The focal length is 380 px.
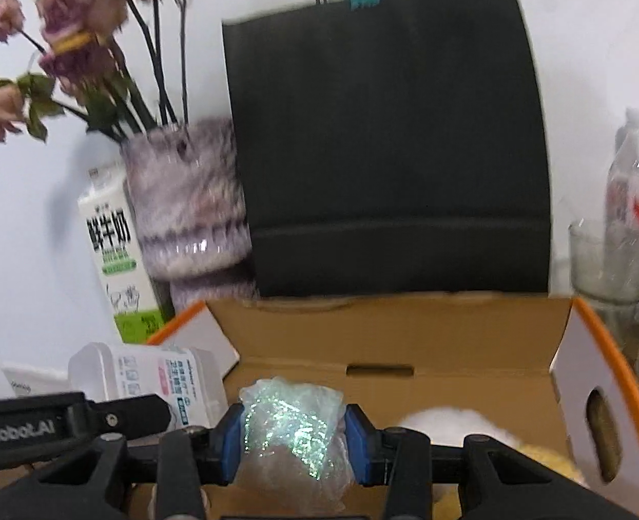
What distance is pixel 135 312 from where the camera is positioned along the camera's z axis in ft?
1.401

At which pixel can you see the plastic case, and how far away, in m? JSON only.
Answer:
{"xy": [151, 378], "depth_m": 0.173}

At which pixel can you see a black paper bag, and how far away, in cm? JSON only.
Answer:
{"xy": [387, 137], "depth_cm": 28.7}

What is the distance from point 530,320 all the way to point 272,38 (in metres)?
0.313

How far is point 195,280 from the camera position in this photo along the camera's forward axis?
1.211ft

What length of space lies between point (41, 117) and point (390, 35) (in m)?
0.340

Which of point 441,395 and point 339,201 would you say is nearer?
point 441,395

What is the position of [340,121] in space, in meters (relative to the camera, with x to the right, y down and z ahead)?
(0.018, -0.113, 0.295)

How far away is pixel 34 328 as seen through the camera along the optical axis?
686 millimetres

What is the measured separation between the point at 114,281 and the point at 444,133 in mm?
391

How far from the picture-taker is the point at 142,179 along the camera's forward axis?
333mm

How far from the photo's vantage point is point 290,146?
311 mm

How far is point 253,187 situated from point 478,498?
0.993ft

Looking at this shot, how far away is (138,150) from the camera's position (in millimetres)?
324

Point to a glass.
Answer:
(608,265)

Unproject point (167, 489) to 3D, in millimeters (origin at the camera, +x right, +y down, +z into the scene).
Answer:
(-28, 42, 57)

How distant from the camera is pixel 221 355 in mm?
342

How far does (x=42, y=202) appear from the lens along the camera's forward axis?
55.7 centimetres

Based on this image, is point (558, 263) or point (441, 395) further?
point (558, 263)

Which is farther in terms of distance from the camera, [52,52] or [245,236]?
[245,236]
